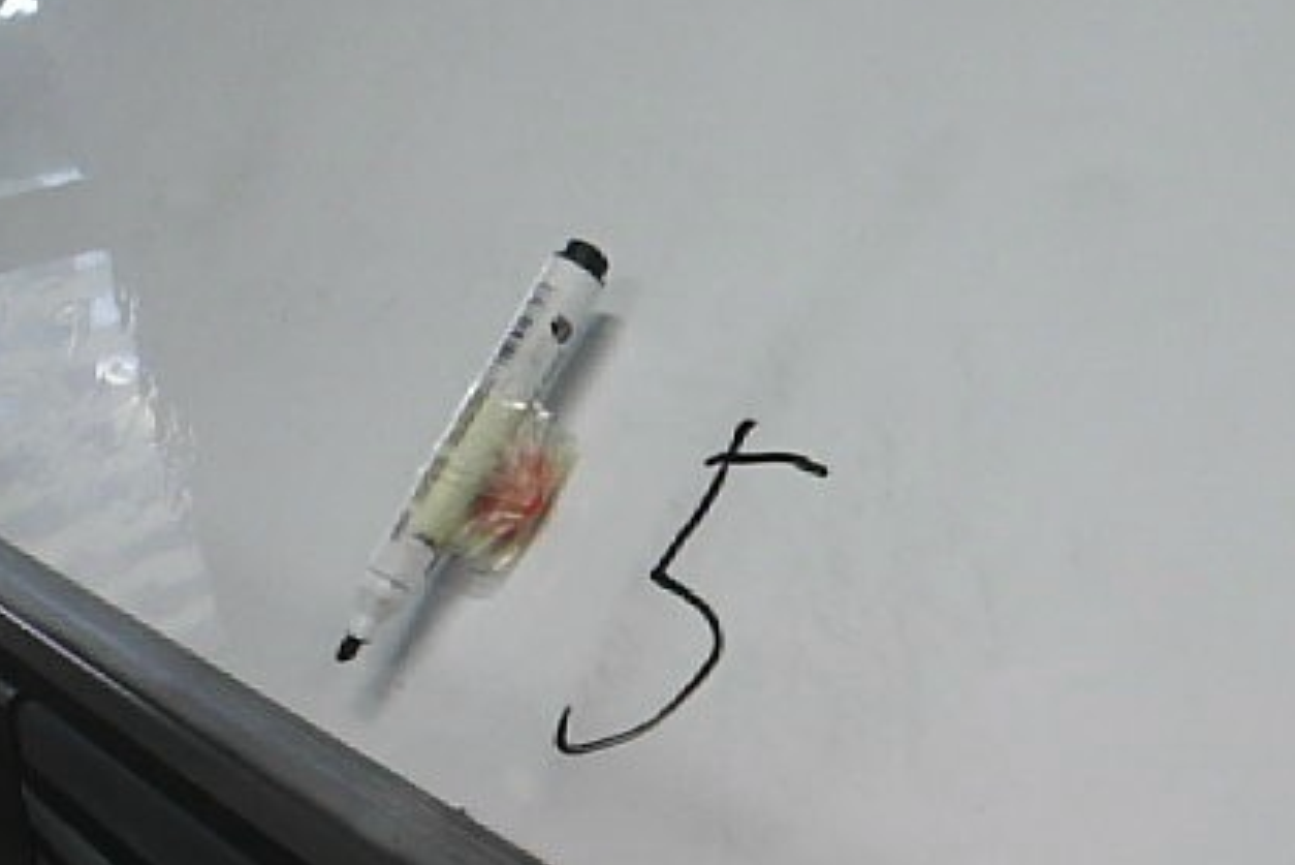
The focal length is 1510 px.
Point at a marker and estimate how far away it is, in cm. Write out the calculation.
Position in the image: (553, 314)
Opposite edges: (348, 658), (593, 249)
Size in the image = sqrt((593 - 348)**2 + (658 - 249)**2) = 477 px
Actual size ~ 13.6 cm
Depth = focal length * actual size / size in the image = 1510 * 13.6 / 477 = 43.1 cm
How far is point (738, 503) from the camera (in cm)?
38.4
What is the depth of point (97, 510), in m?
0.549
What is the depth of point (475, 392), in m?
0.415
